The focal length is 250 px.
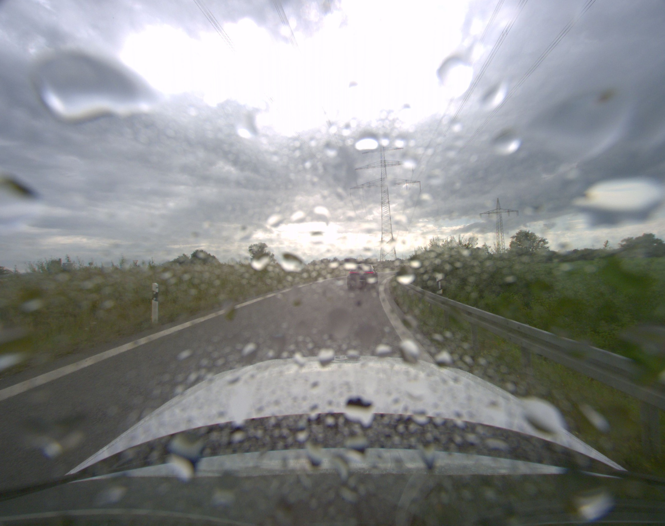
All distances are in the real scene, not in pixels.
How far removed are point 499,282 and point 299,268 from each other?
24219mm

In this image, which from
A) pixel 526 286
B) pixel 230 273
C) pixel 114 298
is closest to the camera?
pixel 114 298

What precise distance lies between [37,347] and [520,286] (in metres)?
16.6

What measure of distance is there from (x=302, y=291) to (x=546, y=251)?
12.2 meters

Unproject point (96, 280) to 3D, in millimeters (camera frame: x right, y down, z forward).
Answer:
(-9849, 782, 10197)

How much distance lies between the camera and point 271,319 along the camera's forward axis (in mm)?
6806

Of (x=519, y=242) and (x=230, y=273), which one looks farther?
(x=230, y=273)

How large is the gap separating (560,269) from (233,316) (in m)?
13.8

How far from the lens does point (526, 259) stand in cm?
1226

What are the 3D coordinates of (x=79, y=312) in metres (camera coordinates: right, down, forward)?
(-8.90, 1.73, 8.59)

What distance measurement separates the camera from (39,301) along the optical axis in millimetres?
8005

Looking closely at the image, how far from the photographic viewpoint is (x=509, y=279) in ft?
42.0

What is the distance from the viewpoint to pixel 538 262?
12.5m

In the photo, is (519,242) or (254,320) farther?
(519,242)

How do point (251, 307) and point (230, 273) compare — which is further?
point (230, 273)

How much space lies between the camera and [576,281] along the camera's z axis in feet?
138

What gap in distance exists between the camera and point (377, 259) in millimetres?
14371

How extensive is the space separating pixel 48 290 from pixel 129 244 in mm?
72363

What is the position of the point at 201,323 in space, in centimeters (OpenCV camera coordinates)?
(-353, 160, 648)

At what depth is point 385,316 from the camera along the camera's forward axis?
7336 millimetres

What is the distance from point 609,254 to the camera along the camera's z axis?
23.6 ft

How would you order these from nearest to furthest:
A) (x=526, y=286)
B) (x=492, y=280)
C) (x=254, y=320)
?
(x=254, y=320), (x=526, y=286), (x=492, y=280)

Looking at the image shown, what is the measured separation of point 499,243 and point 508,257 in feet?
4.10
